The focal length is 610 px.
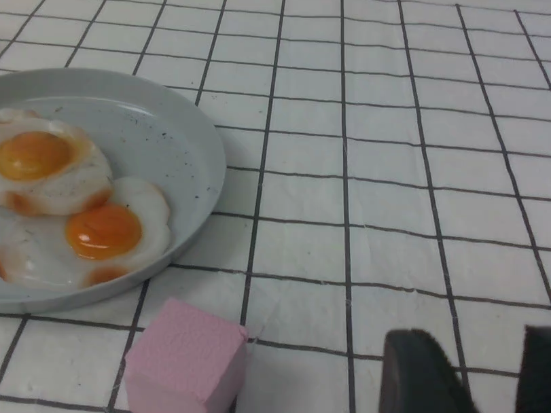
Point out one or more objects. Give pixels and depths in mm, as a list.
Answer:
- pink block (187, 368): 217 mm
- grey plate (183, 140): 366 mm

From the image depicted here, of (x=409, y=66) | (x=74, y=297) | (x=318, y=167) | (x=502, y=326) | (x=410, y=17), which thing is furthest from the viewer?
(x=410, y=17)

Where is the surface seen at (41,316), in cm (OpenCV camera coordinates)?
(-10.5, 5.0, 26.9)

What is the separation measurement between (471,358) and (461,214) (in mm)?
94

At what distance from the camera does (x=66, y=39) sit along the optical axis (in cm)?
45.1

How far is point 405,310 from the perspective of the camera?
0.288 meters

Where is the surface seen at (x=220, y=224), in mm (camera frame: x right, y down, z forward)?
(-29, 9, 321)

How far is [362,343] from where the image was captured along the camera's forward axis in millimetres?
272

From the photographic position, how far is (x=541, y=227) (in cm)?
33.8

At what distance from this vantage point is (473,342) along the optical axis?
0.278m

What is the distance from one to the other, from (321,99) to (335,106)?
1.1 centimetres

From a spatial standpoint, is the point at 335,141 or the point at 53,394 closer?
the point at 53,394

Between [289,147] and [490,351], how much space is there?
16.4 cm

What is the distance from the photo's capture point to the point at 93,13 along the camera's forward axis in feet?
1.583

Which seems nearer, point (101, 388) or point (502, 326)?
point (101, 388)

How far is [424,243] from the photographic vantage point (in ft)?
1.057

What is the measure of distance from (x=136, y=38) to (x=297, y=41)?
0.121 m

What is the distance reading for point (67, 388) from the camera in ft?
0.801
